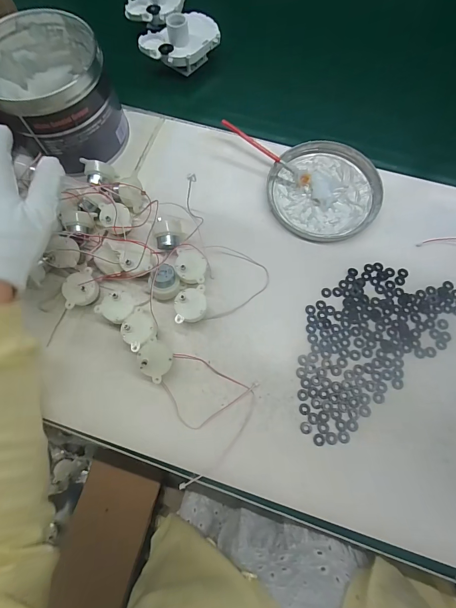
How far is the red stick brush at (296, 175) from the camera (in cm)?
37.7
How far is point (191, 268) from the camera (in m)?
0.32
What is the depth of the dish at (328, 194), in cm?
37.2
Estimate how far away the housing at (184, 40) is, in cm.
42.6
